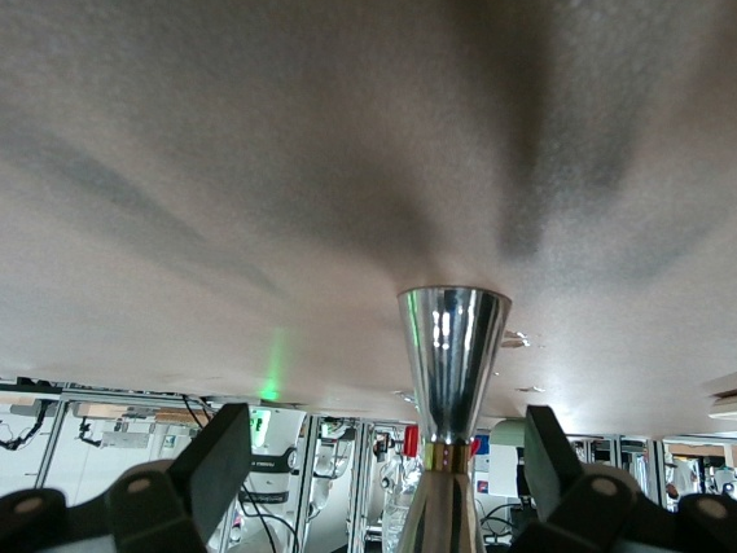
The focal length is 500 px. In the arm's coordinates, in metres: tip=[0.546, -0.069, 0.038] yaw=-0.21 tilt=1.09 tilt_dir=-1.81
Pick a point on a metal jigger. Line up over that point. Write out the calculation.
Metal jigger: at (453, 323)
Where the gripper would land: (394, 320)
Error right in the image: about 0.020 m
Error up in the image: about 0.015 m
Image right, in the arm's axes = (cos(yaw), sin(yaw)) = (cos(-0.21), sin(-0.21)) = (0.978, -0.208)
Image up, in the arm's axes = (-sin(yaw), cos(yaw)) = (0.208, 0.978)
Move = error right * image right + error up * image up = 0.020 * (0.978, -0.208) + 0.015 * (0.208, 0.978) = (0.023, 0.011) m
Goal = tip + move = (0.546, -0.069) + (0.023, 0.011) = (0.569, -0.058) m
Distance to move = sqrt(0.023^2 + 0.011^2) = 0.025 m
Lined up to begin with (within 0.02 m)? 0.025 >= 0.02, so no
